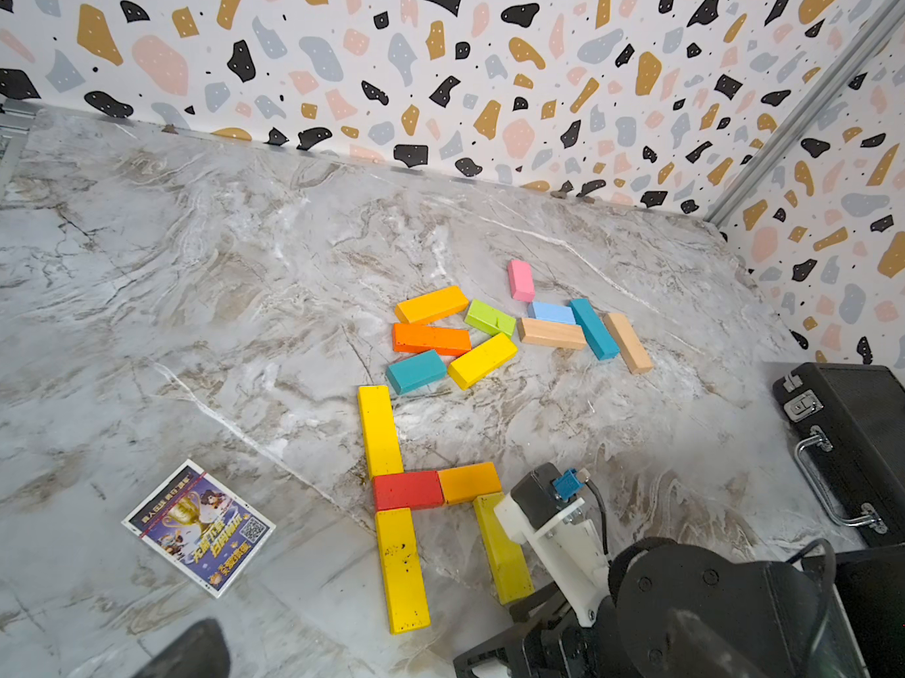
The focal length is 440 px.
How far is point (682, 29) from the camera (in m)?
0.63
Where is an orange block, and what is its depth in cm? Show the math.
Position in the image: (419, 338)
Edge pixels: (393, 337), (470, 342)
Size in the image = sqrt((470 - 393)**2 + (342 - 337)**2) = 77 px
Physical size ~ 8.8 cm
Depth = focal length * physical size / size in the image = 440 * 8.8 / 77 = 50.3 cm
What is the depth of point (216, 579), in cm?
31.6
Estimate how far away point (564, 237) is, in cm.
70.3
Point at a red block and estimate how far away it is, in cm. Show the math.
Position in the image: (414, 489)
Edge pixels: (374, 493), (441, 488)
Size in the image = sqrt((441 - 374)**2 + (493 - 488)**2) = 67 px
Physical size ~ 6.1 cm
Depth = focal length * physical size / size in the image = 440 * 6.1 / 67 = 40.1 cm
